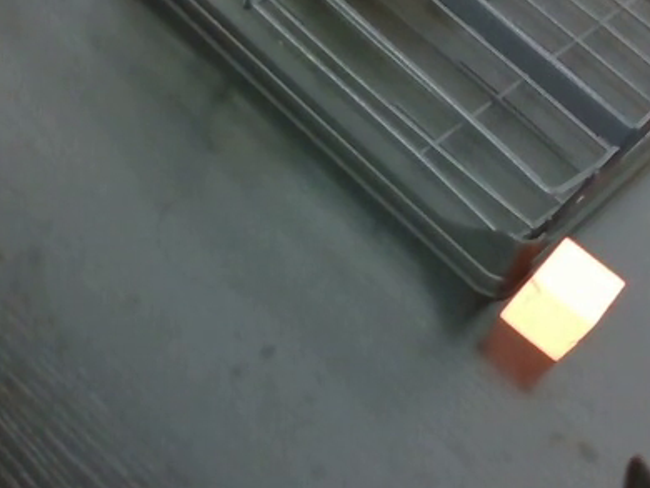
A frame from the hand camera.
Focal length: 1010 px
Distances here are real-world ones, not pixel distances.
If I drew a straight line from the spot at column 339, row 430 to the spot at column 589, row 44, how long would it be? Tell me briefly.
Best guess: 33 cm.
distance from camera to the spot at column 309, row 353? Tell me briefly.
Estimated at 46 cm.
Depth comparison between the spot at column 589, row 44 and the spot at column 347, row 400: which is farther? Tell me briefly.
The spot at column 589, row 44 is deeper.
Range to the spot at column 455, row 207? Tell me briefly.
Its depth is about 51 cm.
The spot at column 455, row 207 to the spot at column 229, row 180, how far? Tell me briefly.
Around 11 cm.
